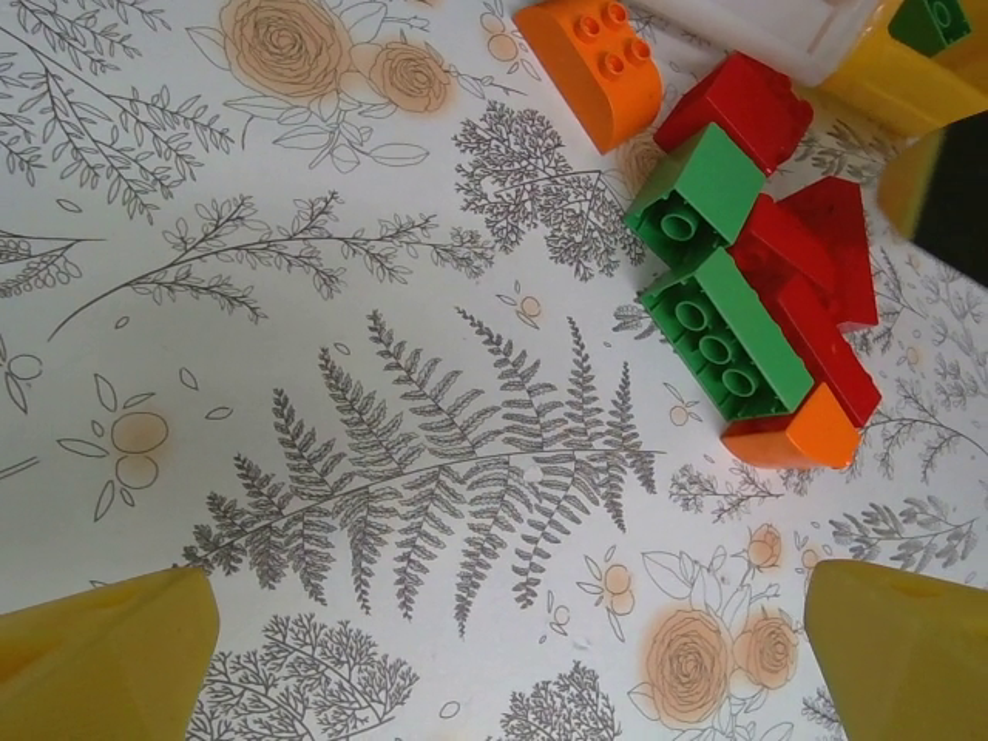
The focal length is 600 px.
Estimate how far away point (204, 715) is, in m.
0.152
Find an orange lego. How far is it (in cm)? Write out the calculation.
Location: (602, 68)
Edges: (556, 86), (635, 35)
Apparent size = √((635 - 556)² + (86 - 35)²) = 94 px
True size ≈ 3.6 cm
Depth = focal length × true size / apparent size = 600 × 3.6 / 94 = 23.0 cm
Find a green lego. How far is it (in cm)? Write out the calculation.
Location: (704, 307)
Edges: (690, 370), (768, 315)
Apparent size = √((768 - 690)² + (370 - 315)²) = 95 px
True size ≈ 3.6 cm
Depth = focal length × true size / apparent size = 600 × 3.6 / 95 = 22.7 cm
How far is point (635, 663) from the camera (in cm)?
20.6
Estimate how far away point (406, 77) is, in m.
0.209
